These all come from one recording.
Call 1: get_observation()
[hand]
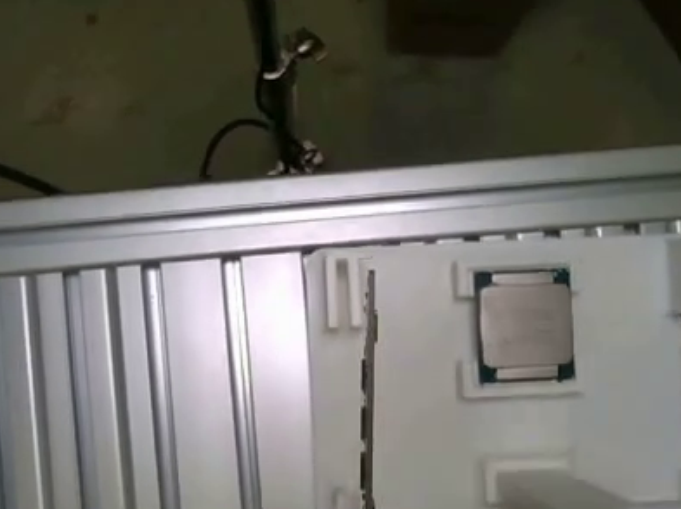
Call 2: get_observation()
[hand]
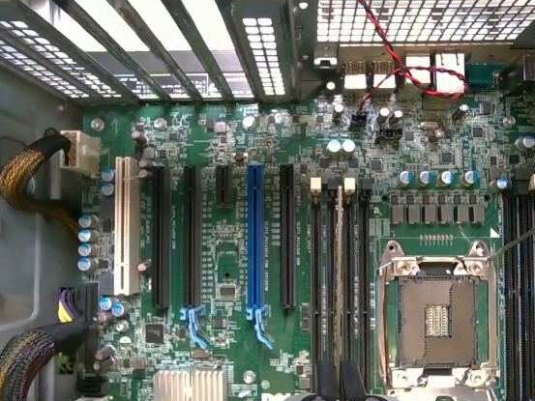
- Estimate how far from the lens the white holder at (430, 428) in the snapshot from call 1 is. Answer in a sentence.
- Along the camera's viewing axis, the white holder at (430, 428) in the snapshot from call 1 is 326 millimetres out.
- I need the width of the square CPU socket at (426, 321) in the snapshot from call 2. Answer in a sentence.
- A gripper closing on the square CPU socket at (426, 321) in the snapshot from call 2 needs an opening of about 49 millimetres.
